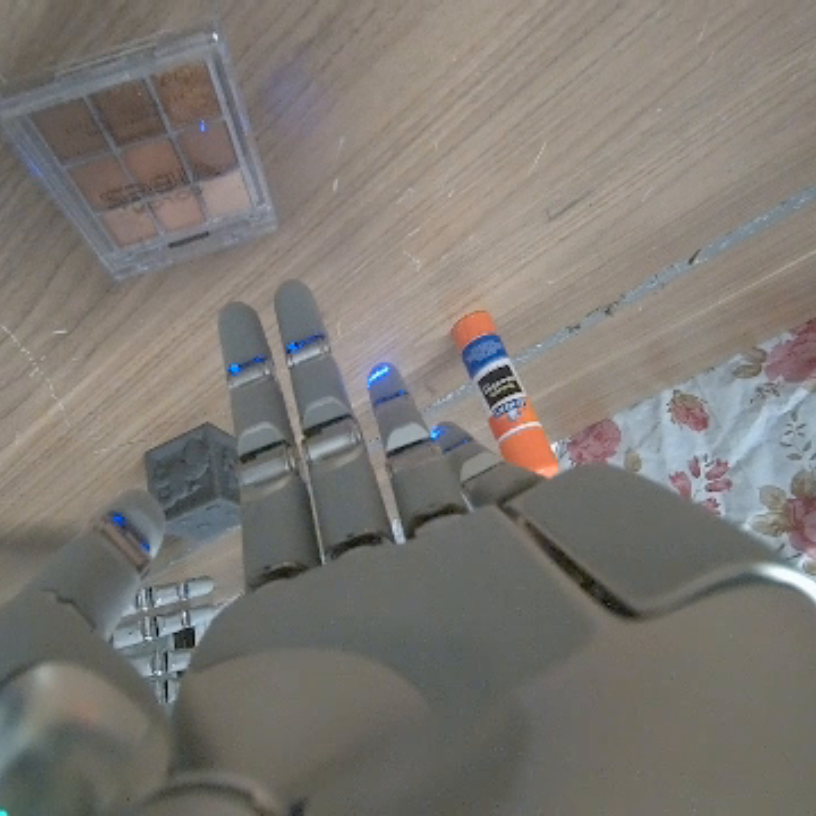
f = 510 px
I'd like the distance from the camera to the orange cap. Answer in centimetres. No need to be exact.
roughly 29 cm
How wide does the hand have to open to take the brown pans (centimetres)? No need to be exact.
roughly 6 cm
Give the depth of the brown pans relative to the camera. Answer in centimetres. No need to be exact.
roughly 18 cm
Determine the distance from the orange cap at (x=529, y=449) to the brown pans at (x=137, y=177). Answer in centimetres. No need to be exact.
roughly 23 cm
